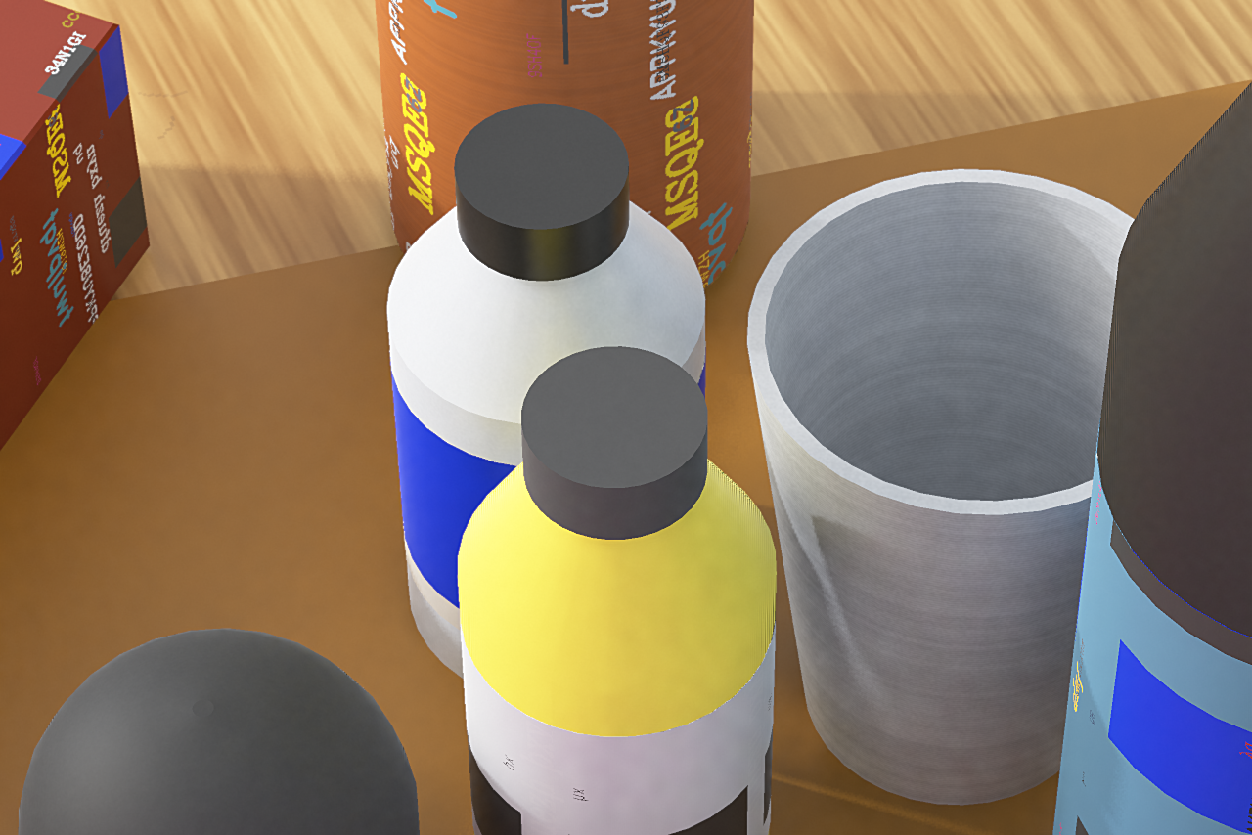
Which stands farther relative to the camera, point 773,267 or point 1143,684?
point 773,267

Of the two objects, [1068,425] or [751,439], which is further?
[751,439]

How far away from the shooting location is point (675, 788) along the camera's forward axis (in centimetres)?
72.6

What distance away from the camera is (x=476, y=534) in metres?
0.717

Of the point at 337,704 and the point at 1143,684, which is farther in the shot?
the point at 337,704

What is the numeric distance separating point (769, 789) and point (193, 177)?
0.214 meters

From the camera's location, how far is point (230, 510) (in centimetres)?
84.1

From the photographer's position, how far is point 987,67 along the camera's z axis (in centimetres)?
91.8

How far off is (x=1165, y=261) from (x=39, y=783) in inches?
9.04

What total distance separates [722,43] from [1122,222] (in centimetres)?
10.5

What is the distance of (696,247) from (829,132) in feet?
0.200

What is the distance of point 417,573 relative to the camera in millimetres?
805

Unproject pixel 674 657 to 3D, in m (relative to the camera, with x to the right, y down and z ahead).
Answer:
(0.008, 0.039, 0.703)

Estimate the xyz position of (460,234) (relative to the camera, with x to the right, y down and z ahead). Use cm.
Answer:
(-2.9, -3.2, 74.7)

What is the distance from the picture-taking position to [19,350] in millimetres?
843

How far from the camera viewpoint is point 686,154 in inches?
32.92

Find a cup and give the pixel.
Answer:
(947, 399)

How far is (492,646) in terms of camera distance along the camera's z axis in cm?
71.0
